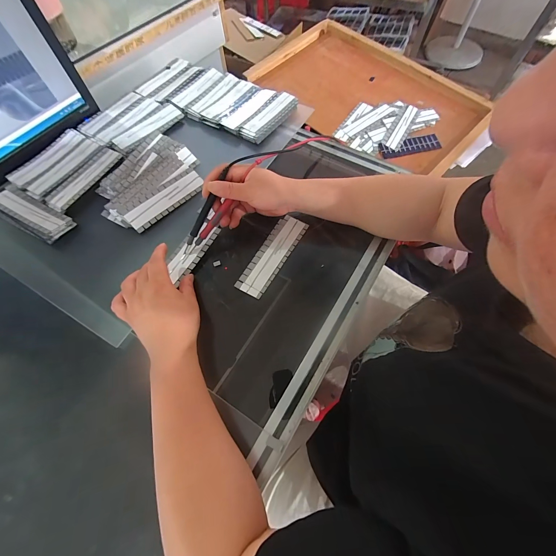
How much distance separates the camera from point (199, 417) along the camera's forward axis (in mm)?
240

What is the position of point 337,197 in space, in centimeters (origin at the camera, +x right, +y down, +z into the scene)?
(7.7, -10.5, 34.4)

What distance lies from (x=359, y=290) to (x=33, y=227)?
46.6 centimetres

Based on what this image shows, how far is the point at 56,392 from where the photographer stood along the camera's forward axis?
0.304m

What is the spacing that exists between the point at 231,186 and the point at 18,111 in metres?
0.374

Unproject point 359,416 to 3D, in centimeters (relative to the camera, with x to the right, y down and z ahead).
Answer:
(11.5, 19.7, 37.5)

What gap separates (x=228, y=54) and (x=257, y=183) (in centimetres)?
86.1

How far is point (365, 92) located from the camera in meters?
0.607

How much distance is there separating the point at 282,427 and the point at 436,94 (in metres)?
0.740

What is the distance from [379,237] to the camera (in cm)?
37.7

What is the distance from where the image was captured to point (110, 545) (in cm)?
24.4

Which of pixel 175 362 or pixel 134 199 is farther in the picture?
pixel 134 199

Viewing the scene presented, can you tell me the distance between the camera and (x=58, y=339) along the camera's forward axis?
1.075 feet

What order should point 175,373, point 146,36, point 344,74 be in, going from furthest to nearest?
point 344,74 → point 146,36 → point 175,373

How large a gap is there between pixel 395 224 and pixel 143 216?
35.6cm

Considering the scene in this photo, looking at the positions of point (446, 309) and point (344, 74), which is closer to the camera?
point (446, 309)

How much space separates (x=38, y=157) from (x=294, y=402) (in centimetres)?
55.9

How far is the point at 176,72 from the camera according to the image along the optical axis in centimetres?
55.5

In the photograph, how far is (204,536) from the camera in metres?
0.188

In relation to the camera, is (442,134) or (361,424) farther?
(442,134)

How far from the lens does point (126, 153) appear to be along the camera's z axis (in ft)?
1.477

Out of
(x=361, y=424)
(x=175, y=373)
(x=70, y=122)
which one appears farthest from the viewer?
(x=70, y=122)

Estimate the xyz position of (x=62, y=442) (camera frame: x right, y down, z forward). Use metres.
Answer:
(-0.227, 0.174, 0.279)
